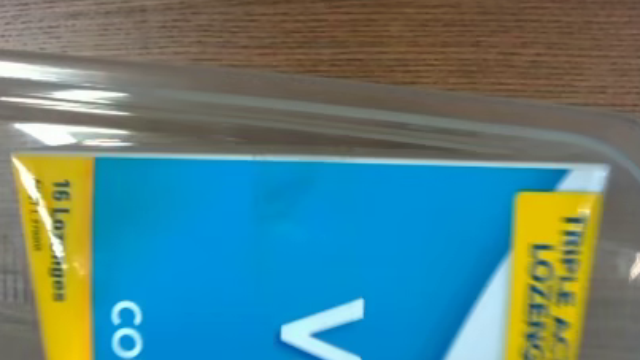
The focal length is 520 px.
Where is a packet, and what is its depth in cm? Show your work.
Position in the image: (312, 310)
Edge pixels: (42, 327), (582, 327)
Apparent size = 582 - 42 = 540 px
True size: about 7.4 cm
Depth = focal length * true size / apparent size = 520 * 7.4 / 540 = 7.1 cm
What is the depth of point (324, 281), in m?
0.069
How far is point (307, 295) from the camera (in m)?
0.069
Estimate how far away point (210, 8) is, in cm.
18.0
